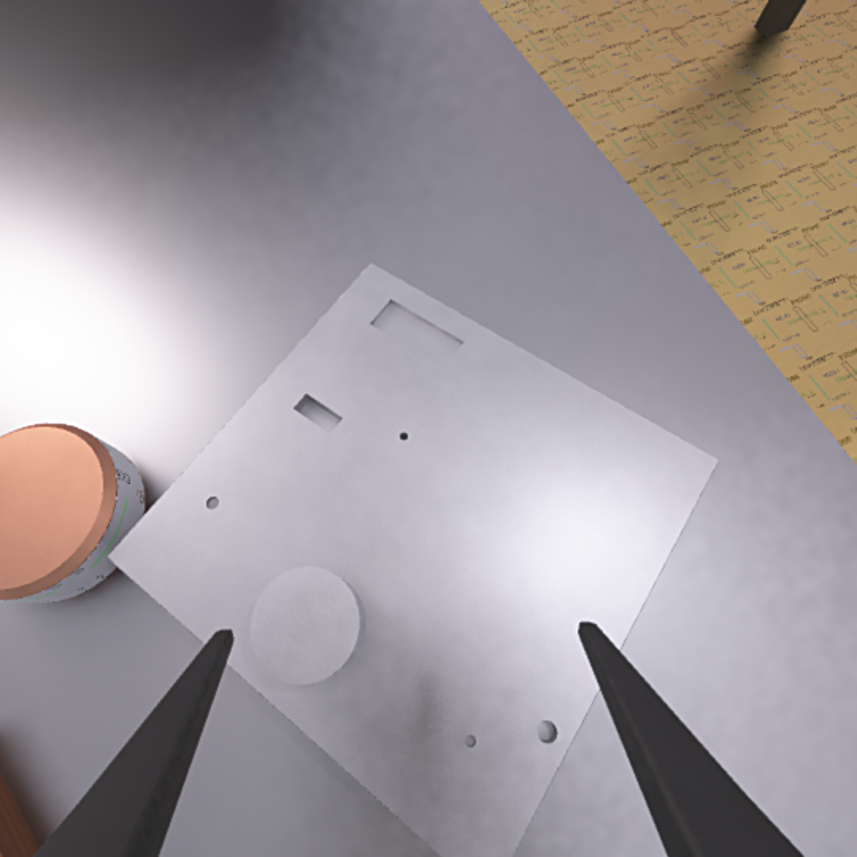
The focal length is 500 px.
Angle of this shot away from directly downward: 22°
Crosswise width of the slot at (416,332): 2 cm
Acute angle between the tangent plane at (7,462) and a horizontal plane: 0°
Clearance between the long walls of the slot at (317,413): 1 cm
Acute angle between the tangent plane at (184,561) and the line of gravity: 90°
